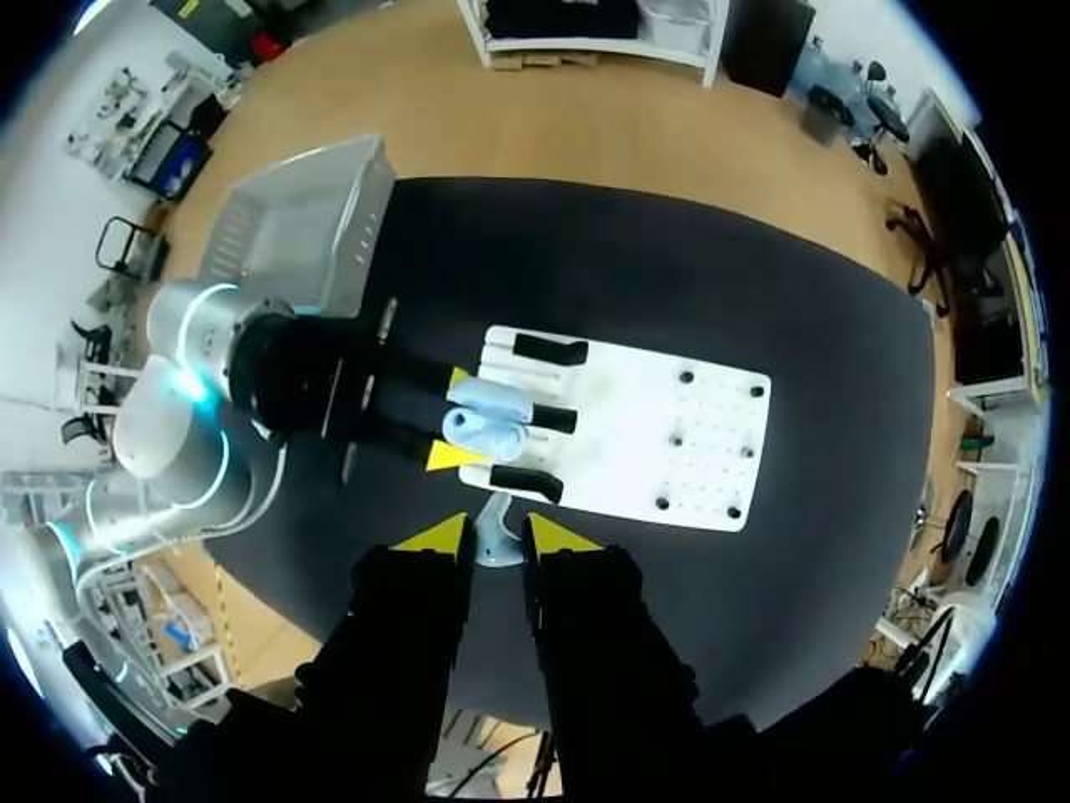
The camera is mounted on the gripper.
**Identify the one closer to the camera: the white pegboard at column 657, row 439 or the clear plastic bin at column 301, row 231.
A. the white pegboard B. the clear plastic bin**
A.

